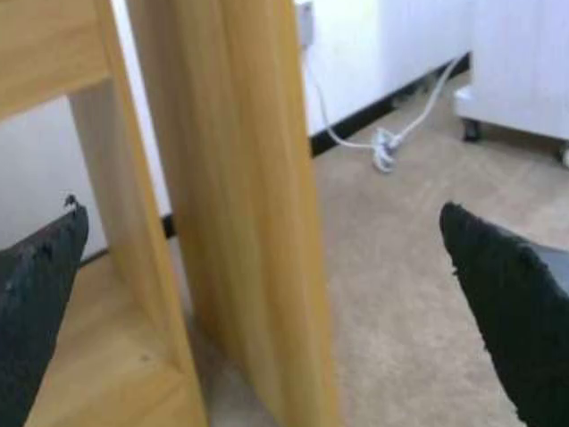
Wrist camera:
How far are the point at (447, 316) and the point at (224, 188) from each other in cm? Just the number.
40.2
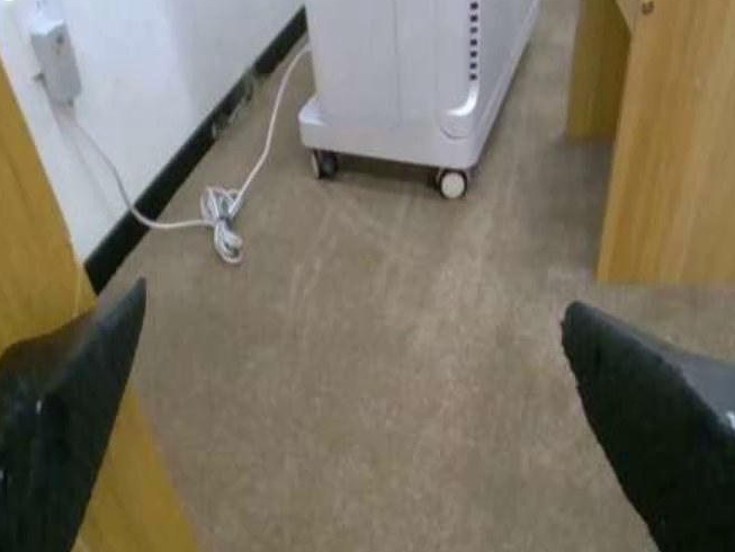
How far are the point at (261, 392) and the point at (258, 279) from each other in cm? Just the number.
19.3
